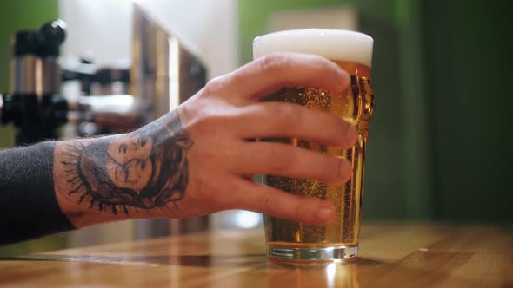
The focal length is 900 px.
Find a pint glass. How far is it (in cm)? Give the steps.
Location: (342, 107)
Endpoints: (317, 259), (329, 30)
Apparent size = √((329 − 317)² + (259 − 30)²) = 229 px
Real size ≈ 15.2 cm
Distance = focal length × real size / apparent size = 900 × 15.2 / 229 = 59.7 cm
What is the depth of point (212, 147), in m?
0.57
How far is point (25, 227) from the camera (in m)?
0.67
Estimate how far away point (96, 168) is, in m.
0.64
